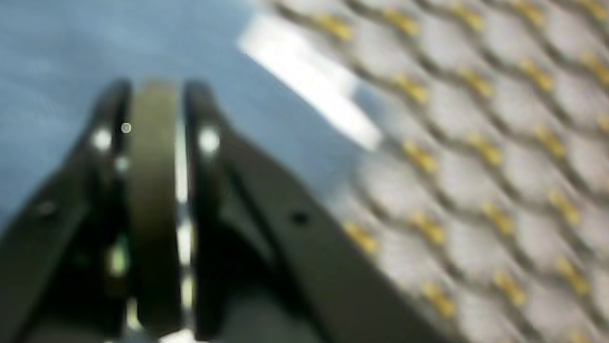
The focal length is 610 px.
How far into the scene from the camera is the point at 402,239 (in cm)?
23.5

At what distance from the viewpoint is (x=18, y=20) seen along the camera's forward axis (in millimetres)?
176

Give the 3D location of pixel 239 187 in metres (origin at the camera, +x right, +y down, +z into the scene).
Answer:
(-0.010, 0.002, 0.090)

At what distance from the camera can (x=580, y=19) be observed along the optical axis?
0.276 m

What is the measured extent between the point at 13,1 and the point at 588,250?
9.03 inches

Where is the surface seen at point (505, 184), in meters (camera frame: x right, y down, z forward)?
(0.074, 0.005, 0.255)

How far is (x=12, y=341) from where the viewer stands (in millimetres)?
59

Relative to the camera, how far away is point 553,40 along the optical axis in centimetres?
27.1

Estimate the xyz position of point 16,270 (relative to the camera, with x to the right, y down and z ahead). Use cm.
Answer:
(-3.5, 1.2, 6.9)

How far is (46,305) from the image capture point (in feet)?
0.220

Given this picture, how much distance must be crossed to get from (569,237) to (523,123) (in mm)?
47

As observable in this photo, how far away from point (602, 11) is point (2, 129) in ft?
0.794

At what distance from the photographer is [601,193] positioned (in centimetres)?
26.9

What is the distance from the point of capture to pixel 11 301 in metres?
0.064

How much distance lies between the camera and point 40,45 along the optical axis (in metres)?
0.177
